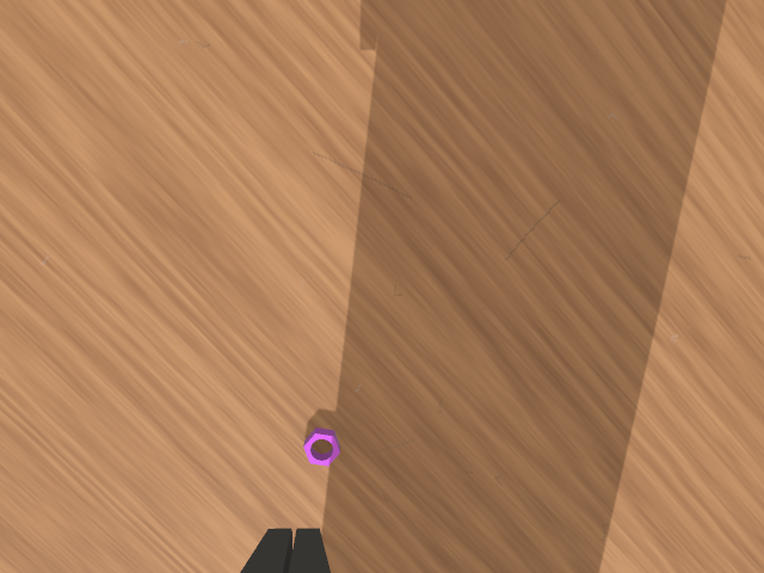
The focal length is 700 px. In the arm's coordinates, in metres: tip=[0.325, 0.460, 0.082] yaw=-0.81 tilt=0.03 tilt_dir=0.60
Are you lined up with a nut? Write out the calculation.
Nut: pixel (321, 457)
Going straight down, the gripper lands at: (318, 400)
Offset right in the image ≈ 0.001 m
Offset up in the image ≈ -0.016 m
Image right, in the arm's axes = (cos(yaw), sin(yaw)) = (cos(-0.81), sin(-0.81)) = (0.689, -0.724)
Image up, in the arm's axes = (-sin(yaw), cos(yaw)) = (0.724, 0.689)
Move = offset right * image right + offset up * image up = 0.001 * (0.689, -0.724) + (-0.016) * (0.724, 0.689) = (-0.011, -0.012) m
Goal = tip + move = (0.325, 0.460) + (-0.011, -0.012) = (0.314, 0.448) m
Length of the move = sqrt((-0.011)^2 + (-0.012)^2) = 0.016 m
Lined up (within 0.02 m)? 0.016 < 0.02, so yes
